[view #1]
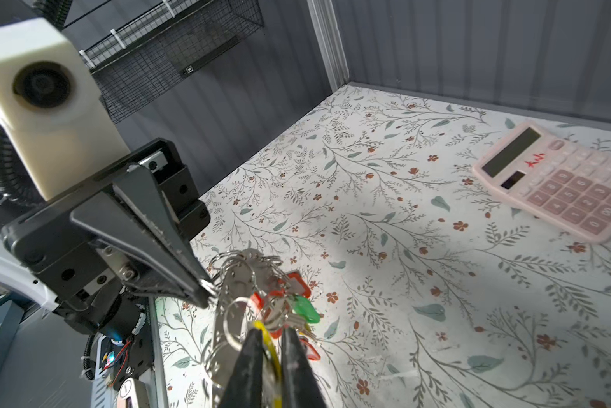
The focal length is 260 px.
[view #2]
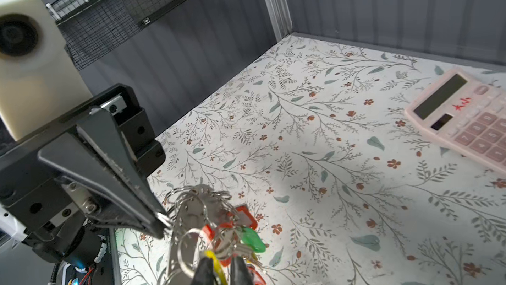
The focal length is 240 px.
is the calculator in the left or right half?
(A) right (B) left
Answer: A
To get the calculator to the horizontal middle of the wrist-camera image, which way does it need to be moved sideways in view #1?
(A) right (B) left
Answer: B
